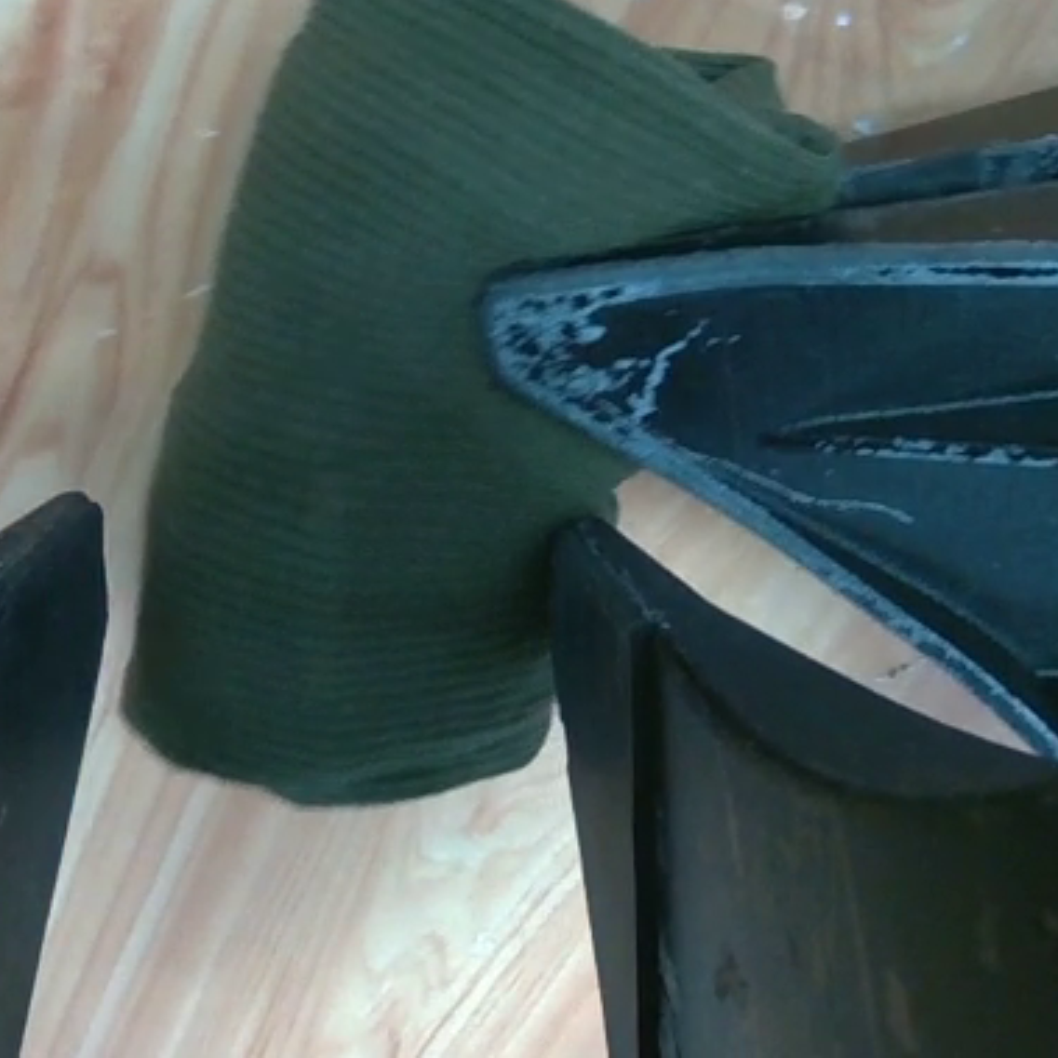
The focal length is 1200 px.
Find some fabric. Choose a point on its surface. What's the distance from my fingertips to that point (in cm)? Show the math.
Where the fingertips would meet: pixel (322, 526), depth ≈ 14.9 cm
Fabric: pixel (484, 138), depth ≈ 12.6 cm
Ahead = object depth - fingertip depth = 12.6 - 14.9 = -2.3 cm
Right of the fingertips ≈ 1.8 cm
Down from the fingertips ≈ -4.3 cm
Total distance = √(ahead² + right² + down²) = √((-2.3)² + 1.8² + (-4.3)²) = 5.2 cm
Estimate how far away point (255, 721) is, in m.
0.150
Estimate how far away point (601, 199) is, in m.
0.127
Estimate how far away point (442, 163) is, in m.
0.127
